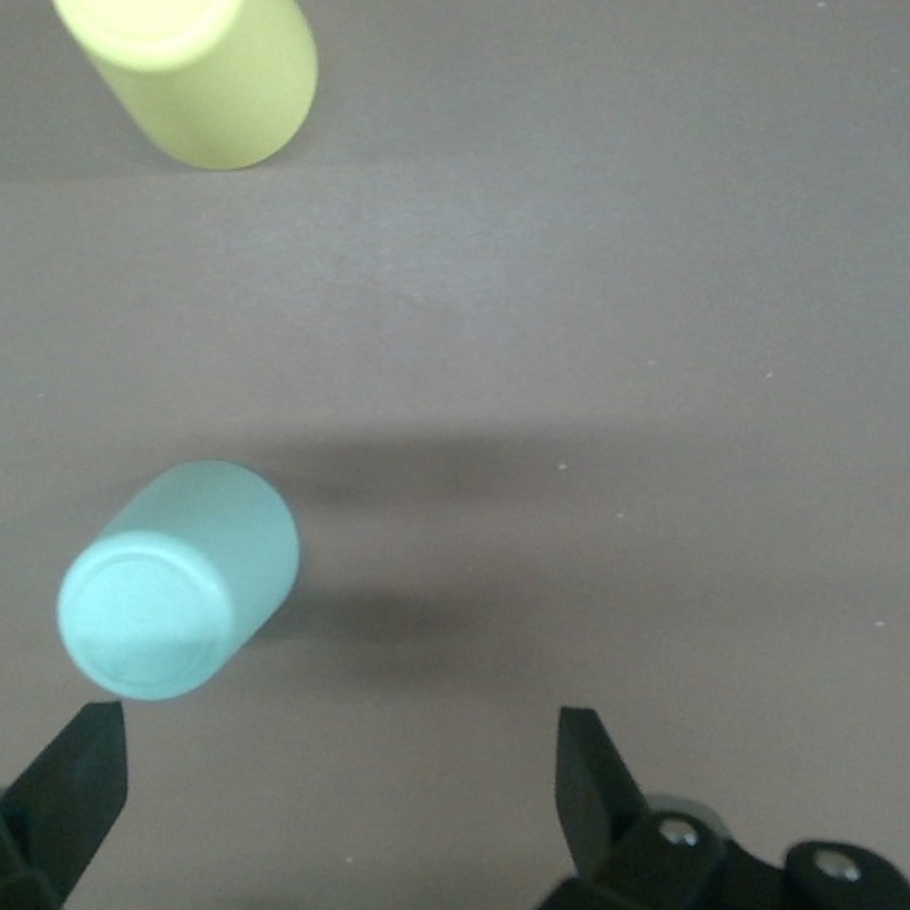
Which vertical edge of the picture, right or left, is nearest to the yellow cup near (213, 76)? left
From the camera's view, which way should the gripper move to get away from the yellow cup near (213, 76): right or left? right
